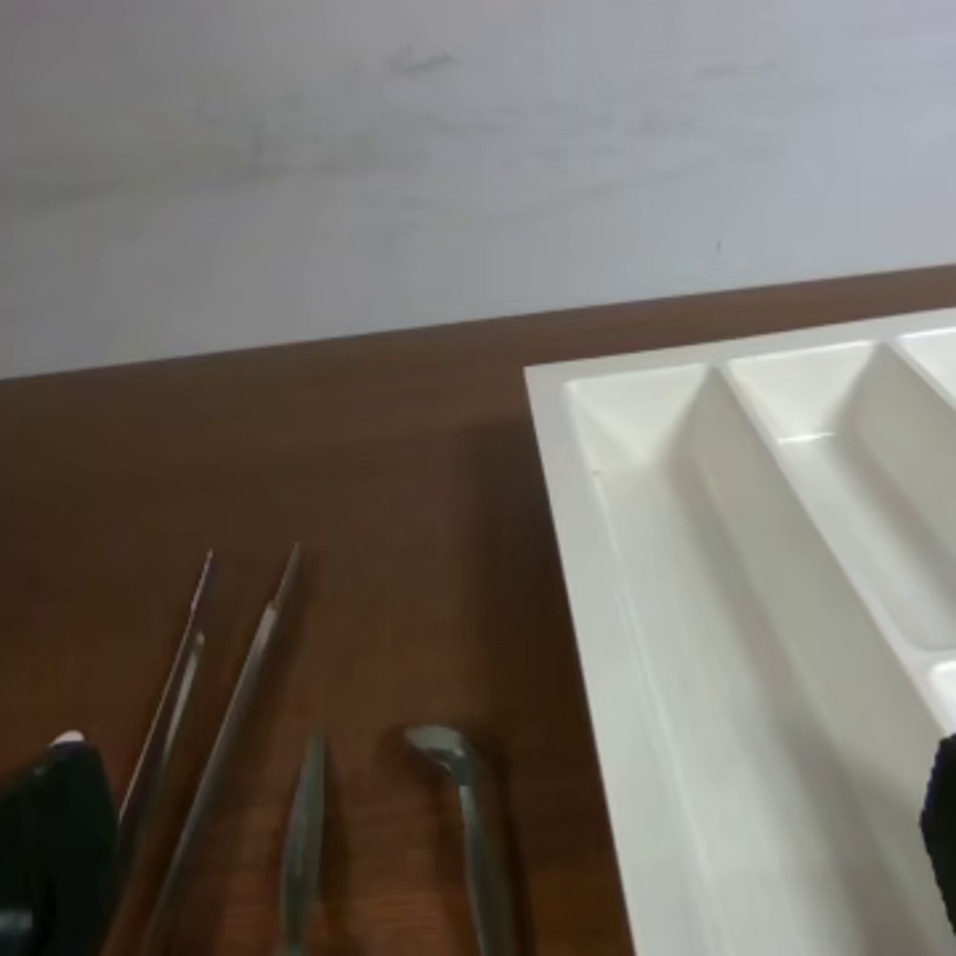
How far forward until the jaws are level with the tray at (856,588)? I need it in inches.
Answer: 6.4 inches
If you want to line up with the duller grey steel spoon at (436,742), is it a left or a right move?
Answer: Left
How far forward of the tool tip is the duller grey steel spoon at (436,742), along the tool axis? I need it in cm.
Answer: 15.8 centimetres
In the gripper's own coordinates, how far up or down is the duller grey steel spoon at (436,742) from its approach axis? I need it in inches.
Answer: Down by 5.6 inches
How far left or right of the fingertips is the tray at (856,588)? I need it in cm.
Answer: Right by 10.7 centimetres
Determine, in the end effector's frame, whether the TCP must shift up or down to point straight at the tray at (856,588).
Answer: Down
